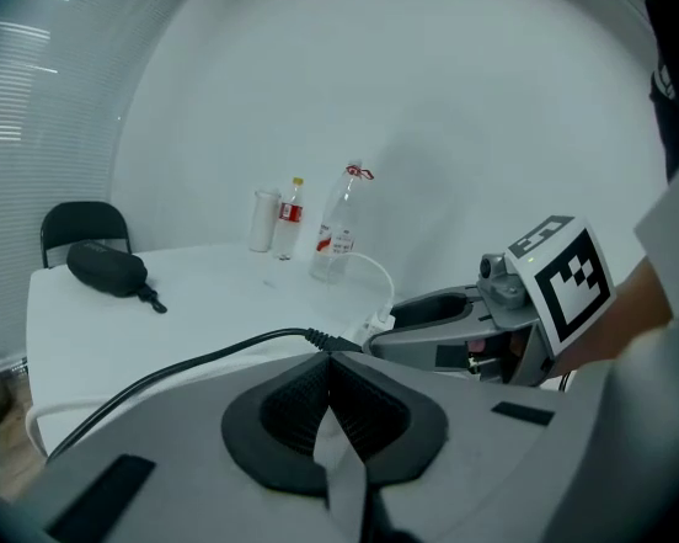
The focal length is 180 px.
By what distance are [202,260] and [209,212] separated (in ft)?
1.365

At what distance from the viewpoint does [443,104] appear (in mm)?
380

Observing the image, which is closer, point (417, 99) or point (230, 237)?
point (417, 99)

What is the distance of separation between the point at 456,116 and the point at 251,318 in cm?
69.7

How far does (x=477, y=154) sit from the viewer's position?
1.288 ft

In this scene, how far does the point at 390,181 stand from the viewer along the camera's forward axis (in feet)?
1.560

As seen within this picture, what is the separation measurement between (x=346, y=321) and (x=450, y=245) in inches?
14.32

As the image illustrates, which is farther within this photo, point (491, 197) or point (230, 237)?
point (230, 237)

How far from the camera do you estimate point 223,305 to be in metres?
0.249

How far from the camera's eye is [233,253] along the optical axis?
0.468 m

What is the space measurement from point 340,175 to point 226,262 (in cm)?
39.1

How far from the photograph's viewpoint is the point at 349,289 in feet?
1.533

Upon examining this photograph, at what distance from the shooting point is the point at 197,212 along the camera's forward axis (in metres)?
0.653

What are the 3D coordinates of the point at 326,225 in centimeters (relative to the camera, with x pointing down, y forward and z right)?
(-10.9, 43.2, -3.0)

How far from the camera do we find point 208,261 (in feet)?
1.195

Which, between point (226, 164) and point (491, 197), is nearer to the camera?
point (491, 197)

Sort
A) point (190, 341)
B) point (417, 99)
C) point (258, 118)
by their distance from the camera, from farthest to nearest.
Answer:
point (258, 118)
point (417, 99)
point (190, 341)

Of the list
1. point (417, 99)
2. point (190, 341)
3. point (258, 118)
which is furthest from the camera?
point (258, 118)

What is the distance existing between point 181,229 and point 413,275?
39.44 inches

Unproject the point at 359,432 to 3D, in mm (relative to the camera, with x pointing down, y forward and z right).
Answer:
(80, 77, 11)

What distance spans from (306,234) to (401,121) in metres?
0.443

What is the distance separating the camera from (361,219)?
1.712 feet

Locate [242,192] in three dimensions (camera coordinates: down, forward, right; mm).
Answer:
(-284, 586, -348)
